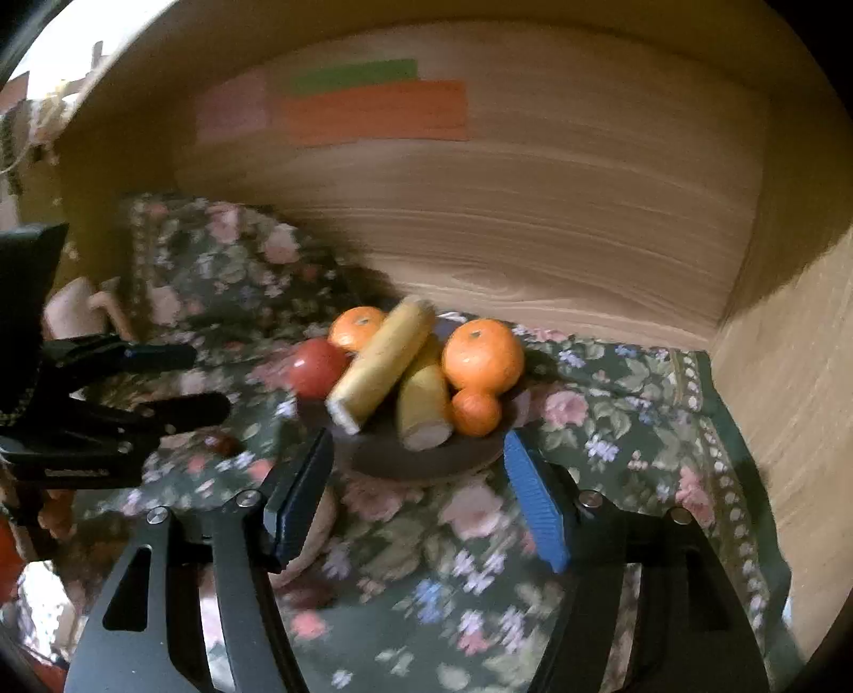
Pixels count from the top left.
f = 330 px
**Between the apple and the mandarin @ x=475, y=412, which would max() with key set to pixel x return, the mandarin @ x=475, y=412 or the apple?**
the mandarin

**If the mandarin @ x=475, y=412 were knocked directly away from the apple, would it slide toward the right or left edge of the picture?**
right

